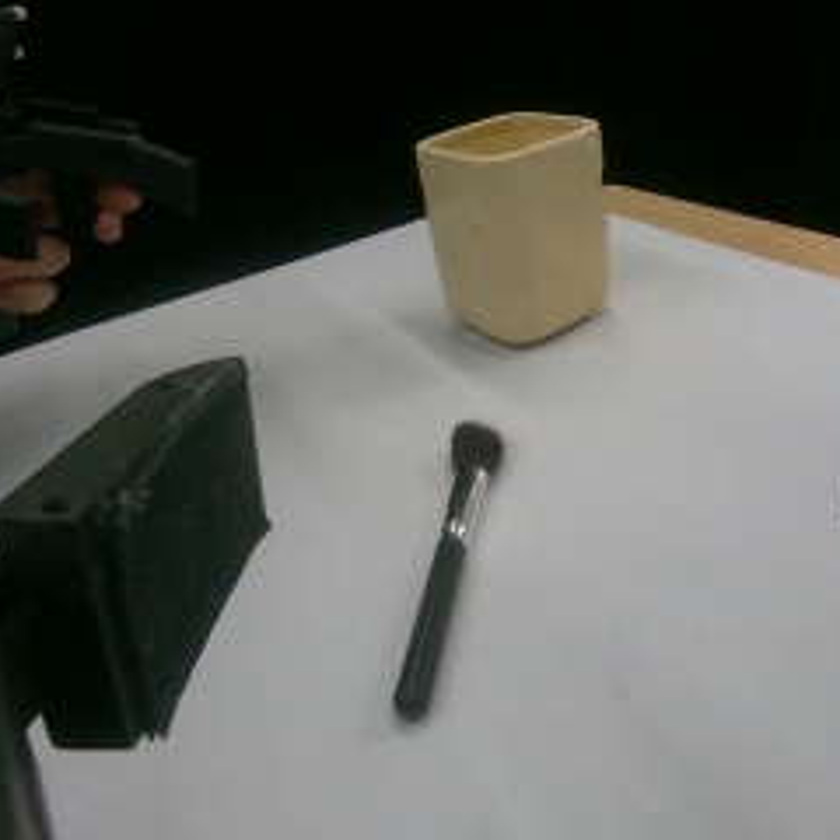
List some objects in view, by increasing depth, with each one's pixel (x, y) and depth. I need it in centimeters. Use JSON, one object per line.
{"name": "black makeup brush", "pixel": [477, 449], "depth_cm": 33.8}
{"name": "cream ceramic cup", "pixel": [512, 201], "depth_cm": 39.0}

